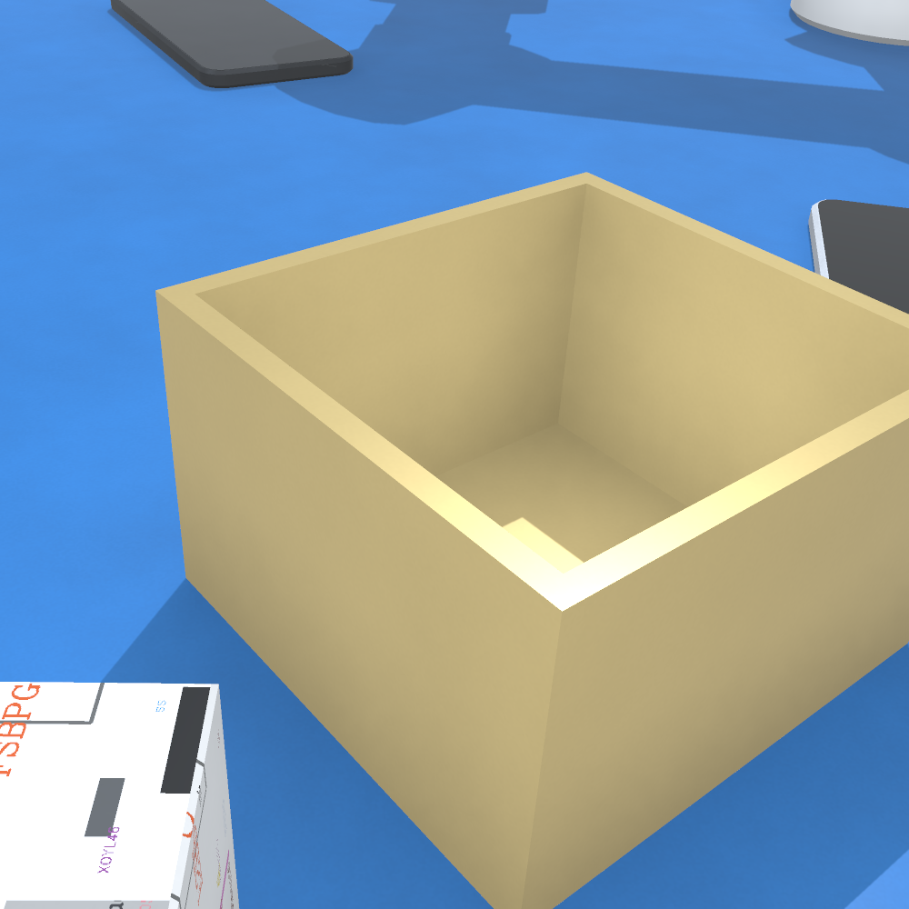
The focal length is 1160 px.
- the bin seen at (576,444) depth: 29.6 centimeters.
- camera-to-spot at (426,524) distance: 16.4 centimeters.
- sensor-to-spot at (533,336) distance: 28.0 centimeters.
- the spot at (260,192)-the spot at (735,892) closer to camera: The spot at (735,892).
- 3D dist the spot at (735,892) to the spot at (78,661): 13.0 centimeters.
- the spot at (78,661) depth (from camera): 22.9 centimeters.
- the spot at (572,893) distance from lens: 19.1 centimeters.
